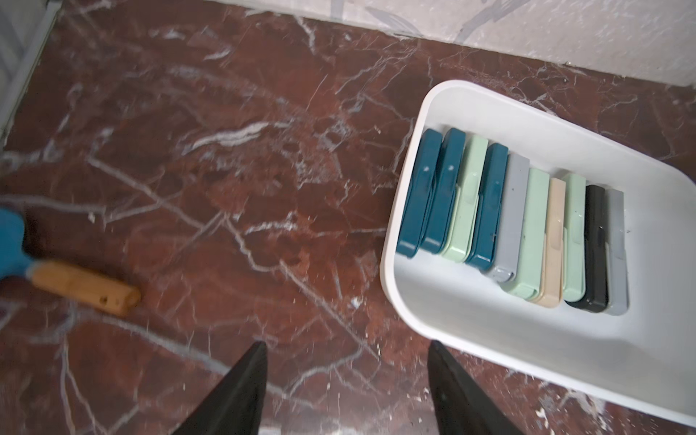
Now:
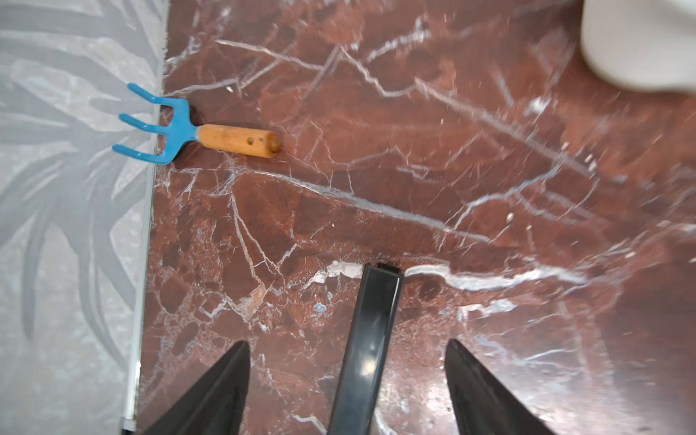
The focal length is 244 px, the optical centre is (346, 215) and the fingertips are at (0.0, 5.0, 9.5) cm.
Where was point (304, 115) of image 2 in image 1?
[175, 268]
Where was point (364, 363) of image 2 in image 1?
out of view
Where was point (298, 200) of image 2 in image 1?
[150, 358]
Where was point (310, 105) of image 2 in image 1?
[183, 259]
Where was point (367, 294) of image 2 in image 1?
out of view
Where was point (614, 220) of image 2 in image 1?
[385, 393]
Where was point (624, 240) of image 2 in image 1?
[388, 407]
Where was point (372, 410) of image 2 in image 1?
out of view
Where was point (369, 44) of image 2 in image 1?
[249, 219]
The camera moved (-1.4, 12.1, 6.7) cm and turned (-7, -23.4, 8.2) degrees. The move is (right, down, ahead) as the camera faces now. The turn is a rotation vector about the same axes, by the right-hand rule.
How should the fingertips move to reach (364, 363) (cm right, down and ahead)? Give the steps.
Match in image 1: out of view, so can't triangulate
Depth by eye ~ 15.4 cm
Right of the camera ~ 1.1 cm
Down from the camera ~ 8.7 cm
Offset = (right, down, depth) - fingertips = (1.1, 8.7, 15.4) - (0.0, 5.0, 9.5) = (1.1, 3.7, 5.9) cm
Between the fingers? no
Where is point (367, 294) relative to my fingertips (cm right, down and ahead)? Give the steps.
Match in image 1: out of view, so can't triangulate
Depth by eye ~ 15.7 cm
Right of the camera ~ 1.3 cm
Down from the camera ~ 4.8 cm
Offset = (right, down, depth) - fingertips = (1.3, 4.8, 15.7) - (0.0, 5.0, 9.5) = (1.3, -0.2, 6.2) cm
Between the fingers? no
